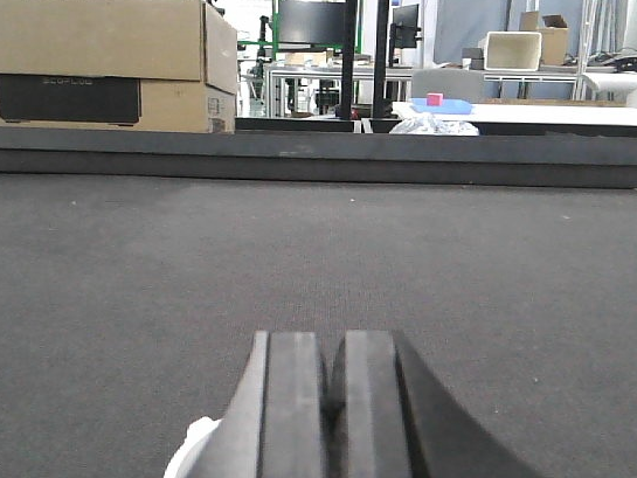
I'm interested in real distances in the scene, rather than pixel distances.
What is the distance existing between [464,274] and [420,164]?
0.37 meters

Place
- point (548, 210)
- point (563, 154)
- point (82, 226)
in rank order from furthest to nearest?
point (563, 154), point (548, 210), point (82, 226)

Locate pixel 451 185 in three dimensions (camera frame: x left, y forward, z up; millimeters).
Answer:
(-221, 954, 89)

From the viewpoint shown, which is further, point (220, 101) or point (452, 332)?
point (220, 101)

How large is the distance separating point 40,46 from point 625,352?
0.94m

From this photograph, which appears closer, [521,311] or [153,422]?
[153,422]

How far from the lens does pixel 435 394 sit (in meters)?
0.10

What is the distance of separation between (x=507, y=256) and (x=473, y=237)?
65mm

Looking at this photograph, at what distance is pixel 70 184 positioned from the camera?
0.93 m

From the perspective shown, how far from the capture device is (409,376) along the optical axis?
0.10 meters

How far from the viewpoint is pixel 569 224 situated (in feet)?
2.54

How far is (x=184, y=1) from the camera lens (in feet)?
3.04

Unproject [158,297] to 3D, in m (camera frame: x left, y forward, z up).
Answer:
(0.151, 0.554, -0.055)

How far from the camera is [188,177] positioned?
0.98 m

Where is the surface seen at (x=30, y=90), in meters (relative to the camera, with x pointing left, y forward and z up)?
(0.476, 0.967, 0.247)

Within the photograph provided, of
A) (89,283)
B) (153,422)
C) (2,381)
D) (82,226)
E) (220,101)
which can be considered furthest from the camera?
(220,101)

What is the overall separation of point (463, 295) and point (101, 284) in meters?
0.36

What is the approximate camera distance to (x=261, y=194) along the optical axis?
2.918 ft

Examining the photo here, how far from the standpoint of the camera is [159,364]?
1.465 feet

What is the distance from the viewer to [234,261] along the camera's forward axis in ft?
2.10

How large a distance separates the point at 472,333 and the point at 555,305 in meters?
0.11

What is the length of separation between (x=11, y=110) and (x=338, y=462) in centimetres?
106.2

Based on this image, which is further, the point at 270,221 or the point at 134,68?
the point at 134,68
